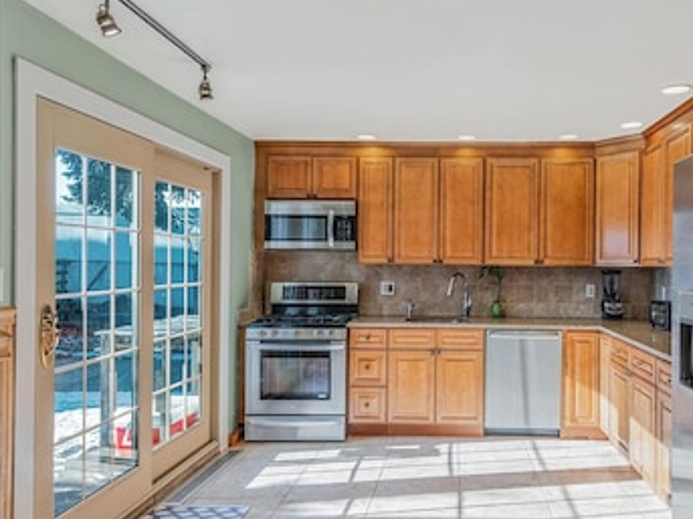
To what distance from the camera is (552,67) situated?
9.65ft

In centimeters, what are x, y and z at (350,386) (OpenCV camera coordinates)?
(5, 99, 491)

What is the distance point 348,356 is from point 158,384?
1.49m

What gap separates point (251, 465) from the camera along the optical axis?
4346 mm

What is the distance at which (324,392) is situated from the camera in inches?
190

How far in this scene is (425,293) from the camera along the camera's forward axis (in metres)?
5.41

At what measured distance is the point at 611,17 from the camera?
229 centimetres

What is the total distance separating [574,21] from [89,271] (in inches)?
95.3

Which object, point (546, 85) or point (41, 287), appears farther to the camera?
point (546, 85)

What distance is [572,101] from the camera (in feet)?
11.7

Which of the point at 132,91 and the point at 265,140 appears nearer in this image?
the point at 132,91

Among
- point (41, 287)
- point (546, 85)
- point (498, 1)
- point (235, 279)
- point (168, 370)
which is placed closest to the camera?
point (498, 1)

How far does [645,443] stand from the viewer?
11.7 feet

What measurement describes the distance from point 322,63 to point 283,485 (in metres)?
2.51

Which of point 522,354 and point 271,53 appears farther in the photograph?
point 522,354

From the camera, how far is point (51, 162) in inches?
109

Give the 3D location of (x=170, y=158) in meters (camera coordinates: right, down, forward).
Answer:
(-1.04, -0.62, 4.01)

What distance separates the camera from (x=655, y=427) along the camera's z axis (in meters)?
3.36

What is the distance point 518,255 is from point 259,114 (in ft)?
7.48

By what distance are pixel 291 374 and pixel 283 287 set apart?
858 mm

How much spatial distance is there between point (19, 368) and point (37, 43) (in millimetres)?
1259

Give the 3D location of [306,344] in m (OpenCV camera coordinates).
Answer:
(-0.28, 0.64, 4.82)

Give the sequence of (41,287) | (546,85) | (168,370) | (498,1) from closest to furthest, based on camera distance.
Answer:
1. (498,1)
2. (41,287)
3. (546,85)
4. (168,370)
